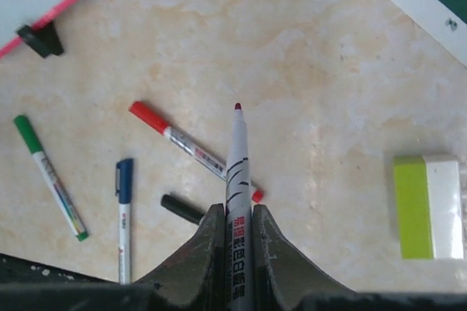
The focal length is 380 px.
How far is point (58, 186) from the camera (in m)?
0.374
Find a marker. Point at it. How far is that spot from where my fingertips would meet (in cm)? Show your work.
Where the fingertips would meet: at (242, 211), depth ≈ 14.9 cm
Marker: at (22, 122), depth ≈ 37.3 cm
Ahead = object depth - fingertip depth = 37.3 - 14.9 = 22.4 cm
Right of the fingertips ≈ -22.8 cm
Down from the fingertips ≈ -5.8 cm
Distance = √(ahead² + right² + down²) = √(22.4² + (-22.8)² + (-5.8)²) = 32.5 cm
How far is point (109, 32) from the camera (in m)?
0.332
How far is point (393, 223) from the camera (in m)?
0.276
